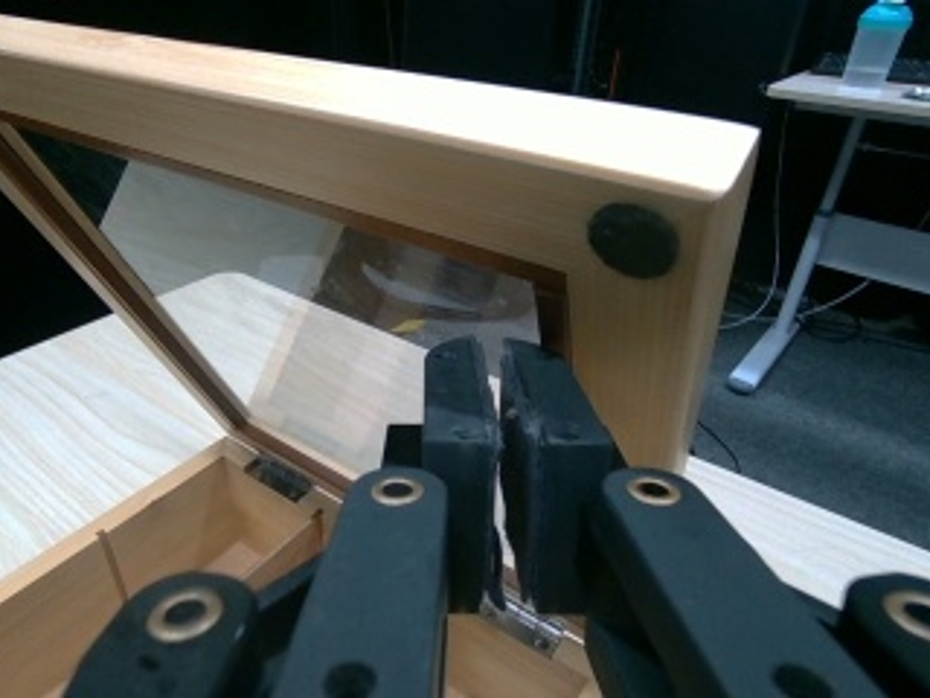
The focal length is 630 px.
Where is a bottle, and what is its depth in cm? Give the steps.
Position in the image: (876, 42)
Edge pixels: (855, 33), (897, 52)
Apparent size = √((897 - 855)² + (52 - 33)²) = 46 px
Actual size ≈ 8.9 cm
Distance from the camera = focal length × actual size / apparent size = 630 × 8.9 / 46 = 121.9 cm
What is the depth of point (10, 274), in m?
1.119
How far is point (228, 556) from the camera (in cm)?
35.7
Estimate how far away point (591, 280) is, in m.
0.088
